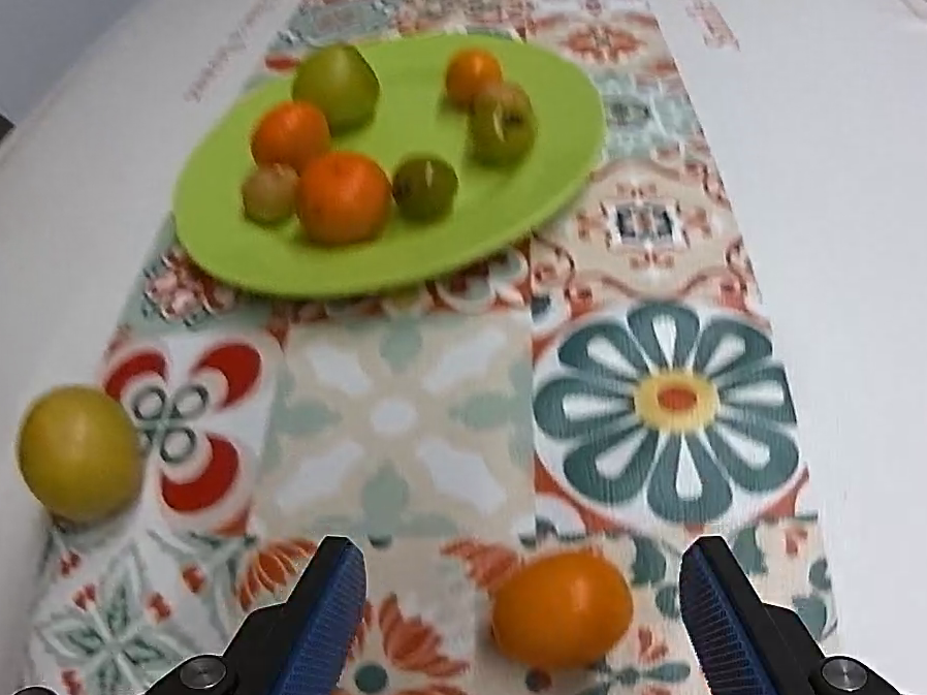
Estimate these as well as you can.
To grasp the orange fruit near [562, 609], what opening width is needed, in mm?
37
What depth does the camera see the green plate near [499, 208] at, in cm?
25.6
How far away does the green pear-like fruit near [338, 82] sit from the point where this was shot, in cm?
28.9
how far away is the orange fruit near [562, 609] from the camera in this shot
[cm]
15.3
